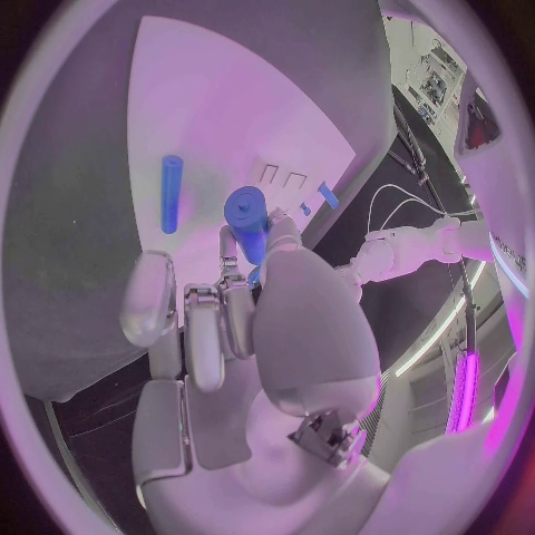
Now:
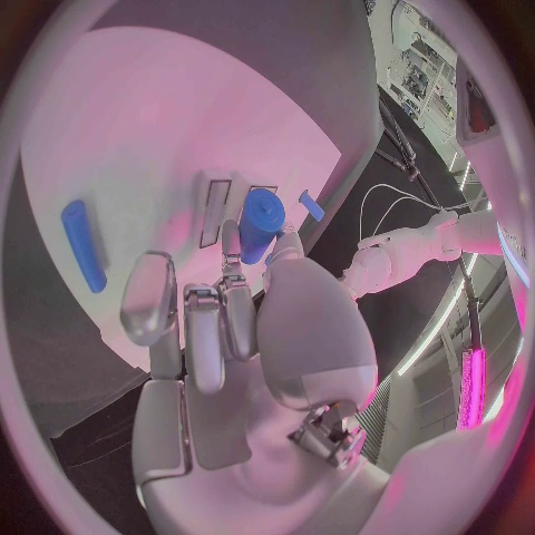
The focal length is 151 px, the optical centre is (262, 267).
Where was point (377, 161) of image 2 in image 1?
[389, 162]
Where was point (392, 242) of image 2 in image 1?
[397, 237]
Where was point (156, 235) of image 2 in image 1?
[219, 198]
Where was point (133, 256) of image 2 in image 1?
[198, 212]
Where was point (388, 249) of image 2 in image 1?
[392, 243]
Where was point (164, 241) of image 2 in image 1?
[223, 204]
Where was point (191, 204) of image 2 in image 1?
[247, 179]
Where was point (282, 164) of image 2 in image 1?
[310, 158]
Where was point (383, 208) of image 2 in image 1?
[392, 207]
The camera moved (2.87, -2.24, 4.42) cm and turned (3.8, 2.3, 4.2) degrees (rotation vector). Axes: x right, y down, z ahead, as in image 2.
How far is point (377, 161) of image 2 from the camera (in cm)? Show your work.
Match in image 1: (389, 162)
Lens distortion: too large to triangulate
Depth ≈ 48.4 cm
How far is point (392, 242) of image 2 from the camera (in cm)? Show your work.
Match in image 1: (397, 237)
Lens distortion: too large to triangulate
Depth ≈ 28.5 cm
